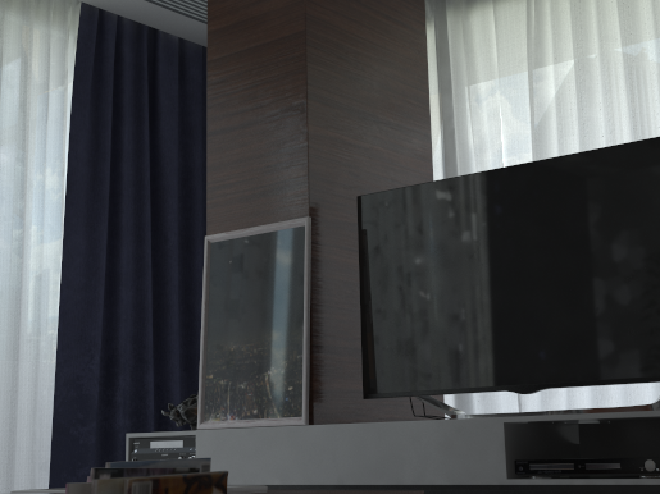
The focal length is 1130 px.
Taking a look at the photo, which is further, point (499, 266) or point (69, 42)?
point (69, 42)

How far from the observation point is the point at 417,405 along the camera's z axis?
426 centimetres

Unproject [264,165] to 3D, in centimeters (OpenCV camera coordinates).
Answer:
(-24, -29, 407)

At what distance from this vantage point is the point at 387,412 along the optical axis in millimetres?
4112

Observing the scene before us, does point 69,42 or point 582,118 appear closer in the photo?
point 582,118

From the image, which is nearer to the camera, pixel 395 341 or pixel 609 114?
pixel 395 341

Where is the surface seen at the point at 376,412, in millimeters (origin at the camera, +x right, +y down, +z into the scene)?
(163, 585, 4060)

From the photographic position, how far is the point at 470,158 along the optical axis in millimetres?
5337

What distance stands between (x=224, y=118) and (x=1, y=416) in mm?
1658

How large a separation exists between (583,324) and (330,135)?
1193 mm

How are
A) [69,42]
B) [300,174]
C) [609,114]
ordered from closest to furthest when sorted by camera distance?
[300,174]
[609,114]
[69,42]

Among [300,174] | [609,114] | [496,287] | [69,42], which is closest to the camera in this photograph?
[496,287]

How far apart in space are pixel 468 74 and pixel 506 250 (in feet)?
6.41

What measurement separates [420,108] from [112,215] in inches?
67.5

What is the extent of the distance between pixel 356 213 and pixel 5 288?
5.64 feet

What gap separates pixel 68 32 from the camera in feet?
17.4

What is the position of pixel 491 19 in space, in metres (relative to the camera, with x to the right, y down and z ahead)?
(0.77, -1.08, 5.35)

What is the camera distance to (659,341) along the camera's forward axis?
3234mm

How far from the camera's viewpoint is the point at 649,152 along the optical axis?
131 inches

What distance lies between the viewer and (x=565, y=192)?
11.4ft

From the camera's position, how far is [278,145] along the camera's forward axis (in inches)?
159

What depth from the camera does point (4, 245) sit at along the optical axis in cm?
494

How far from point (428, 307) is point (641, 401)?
140 cm
